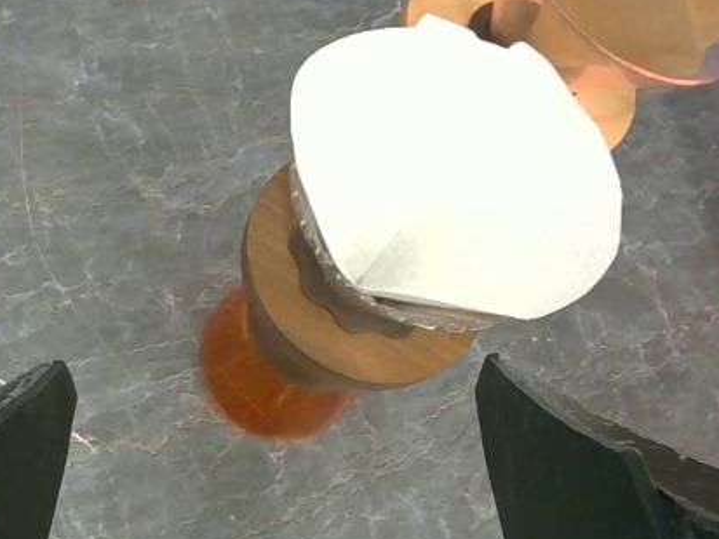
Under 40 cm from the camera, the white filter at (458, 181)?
Yes
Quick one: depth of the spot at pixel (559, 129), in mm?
~242 mm
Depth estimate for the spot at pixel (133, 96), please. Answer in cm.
~44.3 cm
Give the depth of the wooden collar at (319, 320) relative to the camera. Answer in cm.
~27.3 cm
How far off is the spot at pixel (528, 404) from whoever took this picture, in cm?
~12.3 cm
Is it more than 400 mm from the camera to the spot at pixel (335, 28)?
Yes
